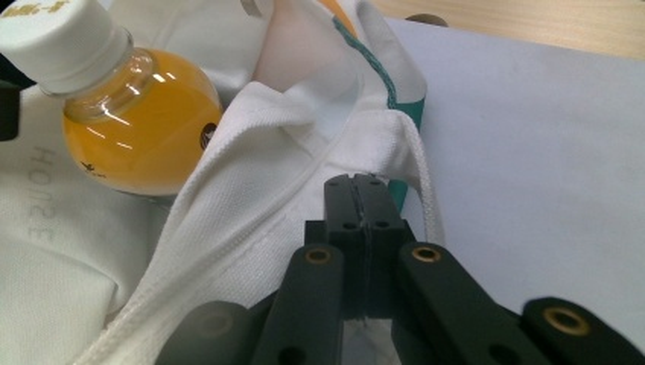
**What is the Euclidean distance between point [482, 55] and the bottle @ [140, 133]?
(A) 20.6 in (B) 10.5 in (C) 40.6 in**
(B)

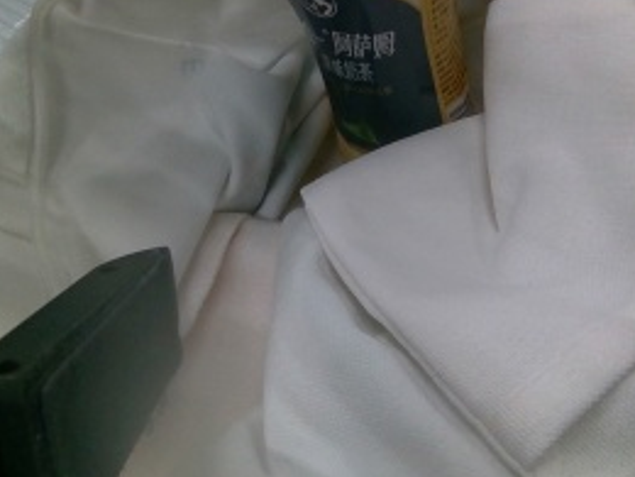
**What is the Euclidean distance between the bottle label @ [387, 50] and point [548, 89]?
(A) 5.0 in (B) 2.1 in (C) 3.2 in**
(B)

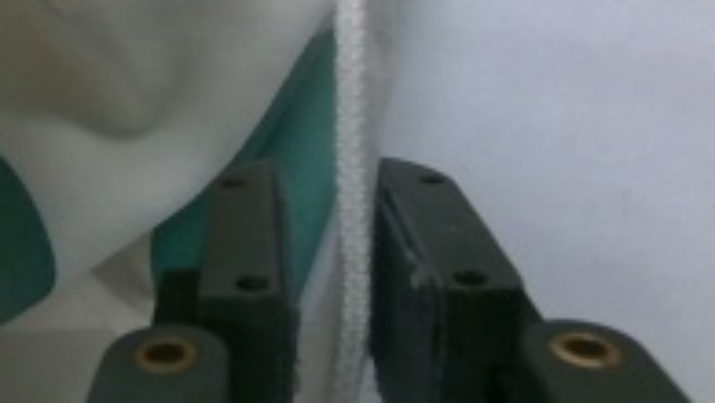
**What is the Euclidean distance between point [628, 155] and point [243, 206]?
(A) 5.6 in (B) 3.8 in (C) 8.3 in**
(A)

